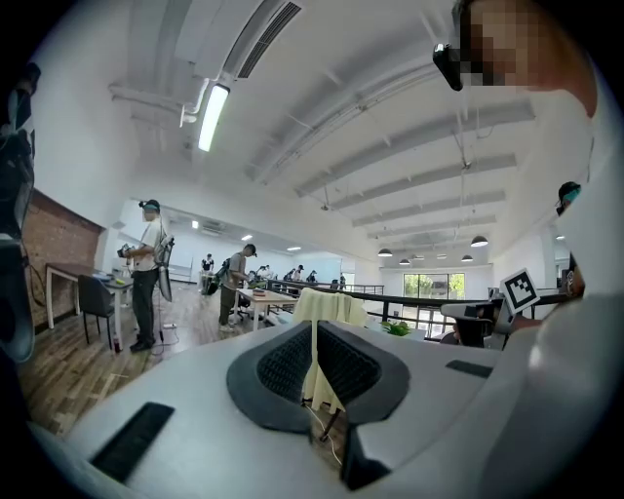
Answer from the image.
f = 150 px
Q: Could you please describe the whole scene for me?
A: This is a wide, fisheye view of a large, bright indoor space with a white beamed ceiling and hanging lamps. Several people are standing near tables, some wearing caps and backpack-like gear. Dark gripper jaws are in the foreground, with pale yellow cloth just beyond them, and greenery shows through windows at the far end.
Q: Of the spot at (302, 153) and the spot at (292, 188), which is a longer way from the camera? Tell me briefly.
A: Farther: the spot at (292, 188)
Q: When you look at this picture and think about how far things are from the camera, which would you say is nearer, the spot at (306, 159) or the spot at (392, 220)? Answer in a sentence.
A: The spot at (306, 159) is the nearer one.
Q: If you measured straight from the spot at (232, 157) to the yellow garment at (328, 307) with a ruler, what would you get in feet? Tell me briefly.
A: Best guess: 11.9 ft.
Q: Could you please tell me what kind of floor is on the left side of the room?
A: The floor there looks like wood planks in brown and greyish tones.
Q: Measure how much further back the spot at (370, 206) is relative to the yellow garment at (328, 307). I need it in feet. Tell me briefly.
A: About 14.3 ft.
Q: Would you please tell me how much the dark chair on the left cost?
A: Sorry, the photo can't show its price.
